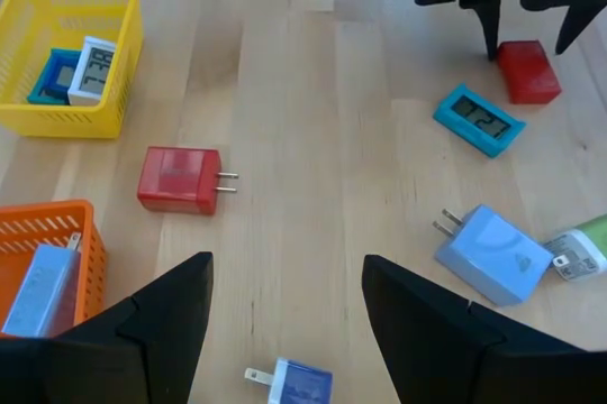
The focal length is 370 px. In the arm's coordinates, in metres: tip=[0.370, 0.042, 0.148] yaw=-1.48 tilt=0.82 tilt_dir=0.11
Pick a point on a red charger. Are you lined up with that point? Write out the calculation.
Red charger: at (179, 177)
Spot straight below the gripper: (272, 338)
Offset right in the image ≈ -0.067 m
Offset up in the image ≈ 0.110 m
Image right, in the arm's axes = (cos(yaw), sin(yaw)) = (cos(-1.48), sin(-1.48)) = (0.091, -0.996)
Image up, in the arm's axes = (-sin(yaw), cos(yaw)) = (0.996, 0.091)
Move = offset right × image right + offset up × image up = -0.067 × (0.091, -0.996) + 0.110 × (0.996, 0.091) = (0.103, 0.077) m
New position = tip + move = (0.370, 0.042) + (0.103, 0.077) = (0.473, 0.119) m
Distance to move = √(0.103² + 0.077²) = 0.129 m
Lined up (within 0.02 m)? 0.129 ≥ 0.02, so no
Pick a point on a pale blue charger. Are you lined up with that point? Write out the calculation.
Pale blue charger: at (39, 291)
Spot straight below the gripper: (272, 338)
Offset right in the image ≈ -0.140 m
Offset up in the image ≈ 0.020 m
Image right, in the arm's axes = (cos(yaw), sin(yaw)) = (cos(-1.48), sin(-1.48)) = (0.091, -0.996)
Image up, in the arm's axes = (-sin(yaw), cos(yaw)) = (0.996, 0.091)
Move = offset right × image right + offset up × image up = -0.140 × (0.091, -0.996) + 0.020 × (0.996, 0.091) = (0.007, 0.141) m
New position = tip + move = (0.370, 0.042) + (0.007, 0.141) = (0.377, 0.183) m
Distance to move = √(0.007² + 0.141²) = 0.141 m
Lined up (within 0.02 m)? 0.141 ≥ 0.02, so no
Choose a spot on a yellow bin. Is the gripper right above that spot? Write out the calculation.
Yellow bin: at (48, 70)
Spot straight below the gripper: (272, 338)
Offset right in the image ≈ -0.191 m
Offset up in the image ≈ 0.216 m
Image right, in the arm's axes = (cos(yaw), sin(yaw)) = (cos(-1.48), sin(-1.48)) = (0.091, -0.996)
Image up, in the arm's axes = (-sin(yaw), cos(yaw)) = (0.996, 0.091)
Move = offset right × image right + offset up × image up = -0.191 × (0.091, -0.996) + 0.216 × (0.996, 0.091) = (0.198, 0.210) m
New position = tip + move = (0.370, 0.042) + (0.198, 0.210) = (0.568, 0.252) m
Distance to move = √(0.198² + 0.210²) = 0.289 m
Lined up (within 0.02 m)? 0.289 ≥ 0.02, so no
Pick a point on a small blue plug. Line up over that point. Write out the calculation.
Small blue plug: at (295, 383)
Spot straight below the gripper: (272, 338)
Offset right in the image ≈ 0.012 m
Offset up in the image ≈ -0.028 m
Image right, in the arm's axes = (cos(yaw), sin(yaw)) = (cos(-1.48), sin(-1.48)) = (0.091, -0.996)
Image up, in the arm's axes = (-sin(yaw), cos(yaw)) = (0.996, 0.091)
Move = offset right × image right + offset up × image up = 0.012 × (0.091, -0.996) + (-0.028) × (0.996, 0.091) = (-0.027, -0.015) m
New position = tip + move = (0.370, 0.042) + (-0.027, -0.015) = (0.343, 0.027) m
Distance to move = √((-0.027)² + (-0.015)²) = 0.031 m
Lined up before the move (within 0.02 m)? 0.031 ≥ 0.02, so no
